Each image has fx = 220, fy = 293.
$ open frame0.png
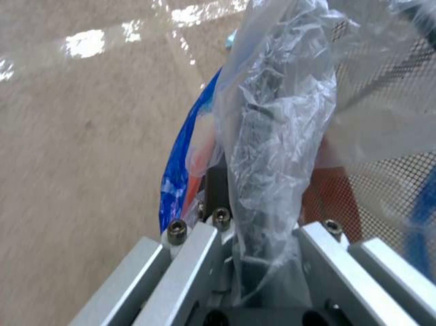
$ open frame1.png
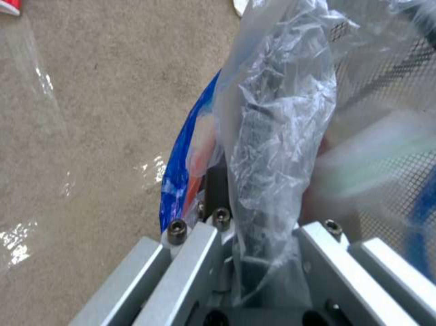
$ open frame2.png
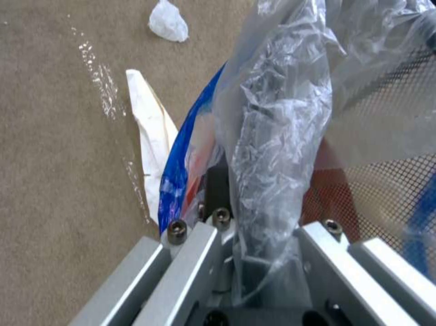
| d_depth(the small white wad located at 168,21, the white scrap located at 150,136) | 0.126 metres |
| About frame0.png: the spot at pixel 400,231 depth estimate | 0.203 metres |
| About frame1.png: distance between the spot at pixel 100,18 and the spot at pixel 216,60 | 0.290 metres |
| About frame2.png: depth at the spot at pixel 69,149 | 0.393 metres |
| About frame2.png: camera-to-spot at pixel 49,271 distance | 0.334 metres |
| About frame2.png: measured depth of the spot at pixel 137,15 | 0.538 metres |
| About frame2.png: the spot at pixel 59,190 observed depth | 0.369 metres |
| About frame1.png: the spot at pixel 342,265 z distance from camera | 0.072 metres |
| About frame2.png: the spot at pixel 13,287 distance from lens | 0.313 metres |
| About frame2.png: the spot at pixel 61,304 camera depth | 0.330 metres |
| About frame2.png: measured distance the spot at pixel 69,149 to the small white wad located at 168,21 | 0.318 metres |
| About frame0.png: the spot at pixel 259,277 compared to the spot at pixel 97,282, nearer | the spot at pixel 259,277 |
